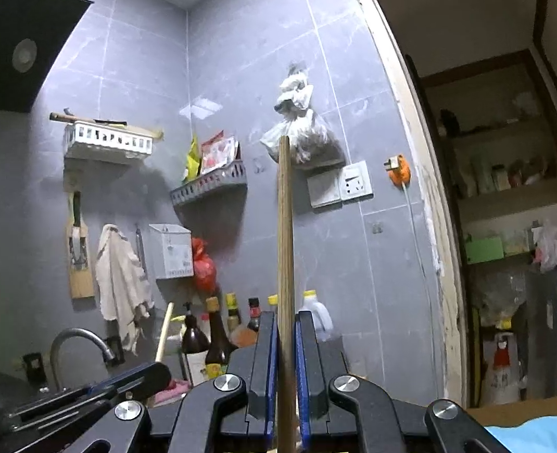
How far is the spot at (175, 322) beyond the spot at (468, 435) as seen from the camera? Measure in millimeters. Answer: ~857 millimeters.
how far is the spot at (353, 358) from the spot at (468, 435) in real life
Measure in millimeters. Answer: ~792 millimeters.
i need the depth for the spot at (353, 358)
Measure in millimeters. Answer: ~771 millimeters.
At what distance from the camera does the spot at (405, 30) appear? Measure in millimeters. Answer: ~1546 millimeters.
Camera distance of the spot at (407, 25)? Measure in millimeters. Answer: ~1495 millimeters.
Does the spot at (134, 255) or the spot at (492, 208) sit farther from the camera? Answer: The spot at (492, 208).
Can you measure the spot at (405, 30) to the spot at (492, 208)? Measure in millimeters. Answer: ~1191 millimeters.
